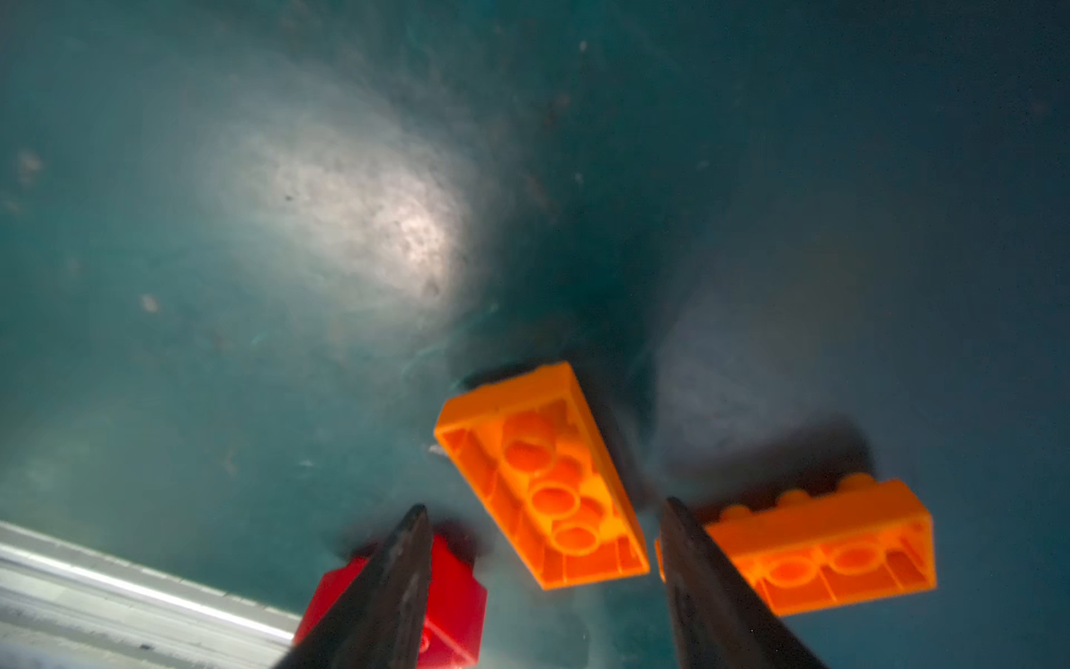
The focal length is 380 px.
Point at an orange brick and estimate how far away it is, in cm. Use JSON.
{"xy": [518, 435], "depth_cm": 8.5}
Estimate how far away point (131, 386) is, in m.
0.10
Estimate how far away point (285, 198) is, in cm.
7.6
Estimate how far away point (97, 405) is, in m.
0.11
